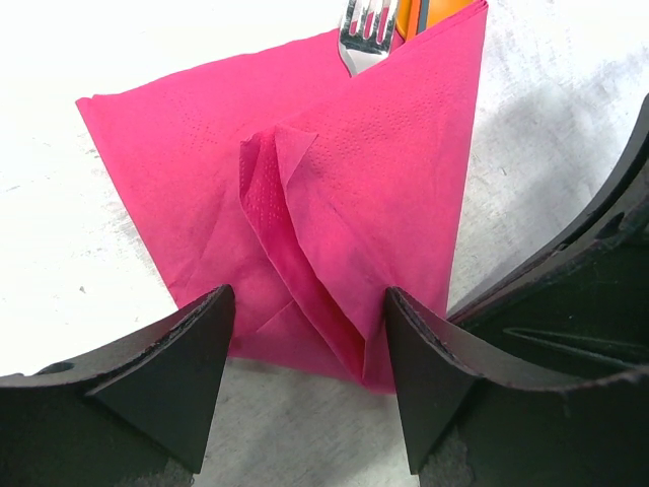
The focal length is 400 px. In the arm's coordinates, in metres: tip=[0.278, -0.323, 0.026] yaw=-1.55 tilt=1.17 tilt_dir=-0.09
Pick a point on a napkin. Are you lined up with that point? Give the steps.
Napkin: pixel (278, 177)
Where the gripper would land if lowered vertically: (309, 293)
Error right in the image ≈ -0.015 m
Error up in the image ≈ 0.039 m
Image right, in the arm's axes = (cos(yaw), sin(yaw)) = (cos(-1.55), sin(-1.55)) = (0.021, -1.000)
Image up, in the arm's axes = (-sin(yaw), cos(yaw)) = (1.000, 0.021)
Move = error right × image right + error up × image up = -0.015 × (0.021, -1.000) + 0.039 × (1.000, 0.021) = (0.039, 0.016) m
New position = tip + move = (0.278, -0.323) + (0.039, 0.016) = (0.317, -0.307) m
Length of the move = √(0.039² + 0.016²) = 0.042 m
Lined up (within 0.02 m)? 0.042 ≥ 0.02, so no
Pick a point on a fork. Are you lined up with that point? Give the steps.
Fork: pixel (361, 51)
Where the gripper would land if lowered vertically: (309, 293)
Error right in the image ≈ 0.025 m
Error up in the image ≈ 0.121 m
Image right, in the arm's axes = (cos(yaw), sin(yaw)) = (cos(-1.55), sin(-1.55)) = (0.021, -1.000)
Image up, in the arm's axes = (-sin(yaw), cos(yaw)) = (1.000, 0.021)
Move = error right × image right + error up × image up = 0.025 × (0.021, -1.000) + 0.121 × (1.000, 0.021) = (0.122, -0.022) m
New position = tip + move = (0.278, -0.323) + (0.122, -0.022) = (0.400, -0.345) m
Length of the move = √(0.122² + (-0.022)²) = 0.124 m
Lined up (within 0.02 m)? 0.124 ≥ 0.02, so no
